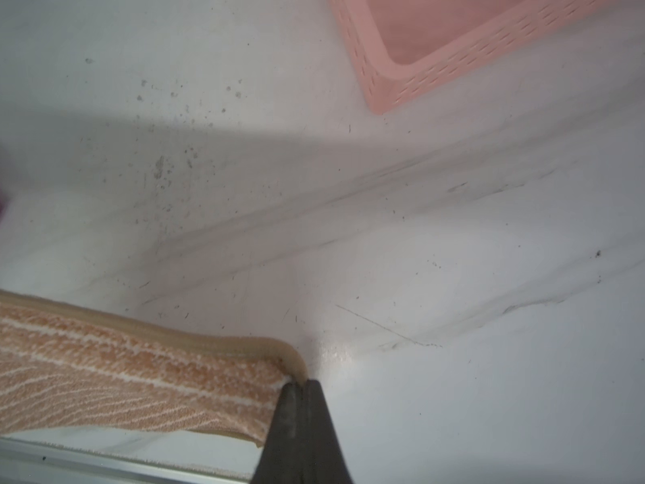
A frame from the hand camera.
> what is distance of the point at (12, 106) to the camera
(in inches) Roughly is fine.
Around 9 in.
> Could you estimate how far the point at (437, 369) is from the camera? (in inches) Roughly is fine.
Looks like 10 in.
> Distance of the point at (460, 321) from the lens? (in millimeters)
Depth: 247 mm.
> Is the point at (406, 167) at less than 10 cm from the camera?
No
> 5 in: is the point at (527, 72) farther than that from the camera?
Yes
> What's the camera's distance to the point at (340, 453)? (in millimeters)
65 mm, roughly.
